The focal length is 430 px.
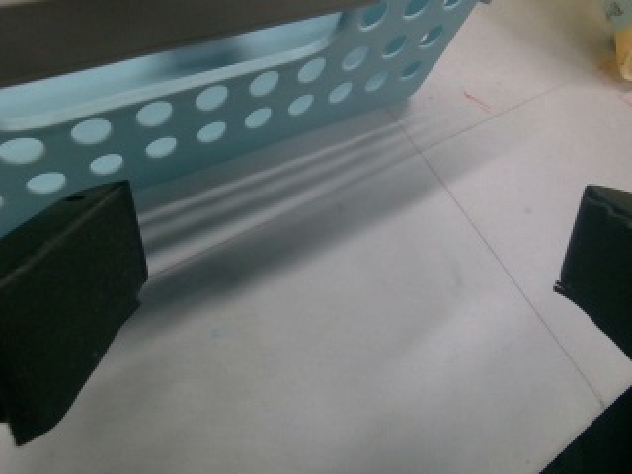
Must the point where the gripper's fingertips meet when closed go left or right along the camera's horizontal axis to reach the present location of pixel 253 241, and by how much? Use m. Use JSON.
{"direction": "left", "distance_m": 0.027}

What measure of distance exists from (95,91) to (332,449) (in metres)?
0.138

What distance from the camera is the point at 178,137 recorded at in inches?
4.74

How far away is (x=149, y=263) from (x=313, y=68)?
0.246 feet

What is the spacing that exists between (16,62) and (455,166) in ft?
0.467

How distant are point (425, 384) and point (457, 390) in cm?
1.0

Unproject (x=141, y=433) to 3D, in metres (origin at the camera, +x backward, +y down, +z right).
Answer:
(-0.112, 0.051, -0.045)

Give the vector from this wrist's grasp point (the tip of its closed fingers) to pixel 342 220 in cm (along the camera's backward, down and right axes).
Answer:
(-4.0, -0.1, 0.3)

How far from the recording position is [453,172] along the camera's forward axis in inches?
6.50

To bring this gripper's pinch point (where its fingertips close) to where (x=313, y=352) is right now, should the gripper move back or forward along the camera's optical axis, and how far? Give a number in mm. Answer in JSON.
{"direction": "forward", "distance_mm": 20}

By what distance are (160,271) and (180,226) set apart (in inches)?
0.62

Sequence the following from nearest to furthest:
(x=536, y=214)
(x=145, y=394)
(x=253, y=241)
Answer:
(x=145, y=394) < (x=253, y=241) < (x=536, y=214)

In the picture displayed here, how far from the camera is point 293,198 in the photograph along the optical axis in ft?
0.483

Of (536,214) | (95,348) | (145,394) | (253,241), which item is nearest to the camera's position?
(95,348)

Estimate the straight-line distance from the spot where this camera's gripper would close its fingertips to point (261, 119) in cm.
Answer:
4.7

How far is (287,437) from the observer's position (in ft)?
0.386

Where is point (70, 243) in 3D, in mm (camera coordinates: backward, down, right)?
(-66, 1, -38)

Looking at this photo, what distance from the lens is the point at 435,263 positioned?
14.8cm

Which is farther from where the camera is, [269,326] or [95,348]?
[269,326]

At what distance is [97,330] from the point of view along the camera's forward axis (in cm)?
7.3

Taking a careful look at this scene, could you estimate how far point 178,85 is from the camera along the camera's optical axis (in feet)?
0.335

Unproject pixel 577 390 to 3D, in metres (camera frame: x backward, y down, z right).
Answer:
(-0.138, 0.050, 0.086)

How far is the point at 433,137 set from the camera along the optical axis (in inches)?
6.71

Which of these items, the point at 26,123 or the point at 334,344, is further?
the point at 334,344

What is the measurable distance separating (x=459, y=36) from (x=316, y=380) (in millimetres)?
168

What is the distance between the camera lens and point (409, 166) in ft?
0.532

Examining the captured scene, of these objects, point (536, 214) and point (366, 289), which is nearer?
point (366, 289)
